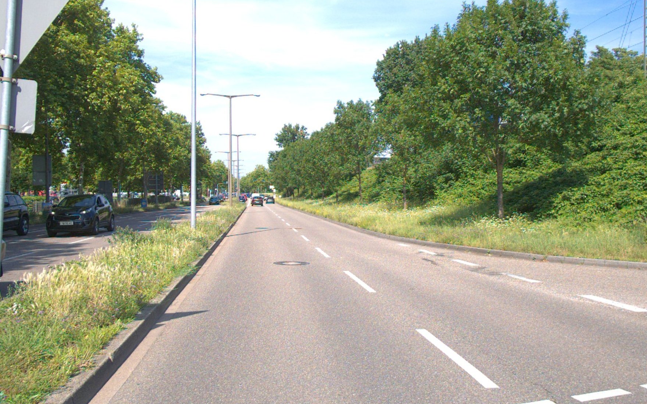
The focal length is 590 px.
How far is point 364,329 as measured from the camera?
21.8 feet

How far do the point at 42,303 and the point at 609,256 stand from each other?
12.4 metres

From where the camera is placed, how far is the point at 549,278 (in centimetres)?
1103

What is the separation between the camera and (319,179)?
78612mm

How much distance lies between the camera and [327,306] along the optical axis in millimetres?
8013

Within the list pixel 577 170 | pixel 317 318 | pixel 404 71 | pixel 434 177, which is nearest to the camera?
pixel 317 318

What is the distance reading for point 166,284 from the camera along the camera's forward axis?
869cm

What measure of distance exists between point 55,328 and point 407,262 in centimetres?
962

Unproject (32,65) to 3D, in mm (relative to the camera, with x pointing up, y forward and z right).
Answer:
(6771, 30969, -15099)

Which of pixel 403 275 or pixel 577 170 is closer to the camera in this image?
pixel 403 275

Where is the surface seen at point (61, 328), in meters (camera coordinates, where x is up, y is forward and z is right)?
(-1.03, 5.13, -2.24)

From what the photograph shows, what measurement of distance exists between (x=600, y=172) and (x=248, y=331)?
20868 mm

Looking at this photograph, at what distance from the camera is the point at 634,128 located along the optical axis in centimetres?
2547

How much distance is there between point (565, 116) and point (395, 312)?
13791 millimetres

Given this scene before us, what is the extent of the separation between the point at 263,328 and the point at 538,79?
15.6 meters

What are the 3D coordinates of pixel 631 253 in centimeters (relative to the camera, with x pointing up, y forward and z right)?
(-117, 1399, 734)

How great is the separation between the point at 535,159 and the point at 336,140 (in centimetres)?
2245

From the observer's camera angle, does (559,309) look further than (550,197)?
No

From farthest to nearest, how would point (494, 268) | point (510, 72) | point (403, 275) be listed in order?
point (510, 72) > point (494, 268) > point (403, 275)

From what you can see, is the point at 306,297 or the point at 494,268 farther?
the point at 494,268

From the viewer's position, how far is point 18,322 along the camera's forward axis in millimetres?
5147

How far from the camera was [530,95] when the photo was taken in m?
20.7

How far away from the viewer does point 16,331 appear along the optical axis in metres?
4.79
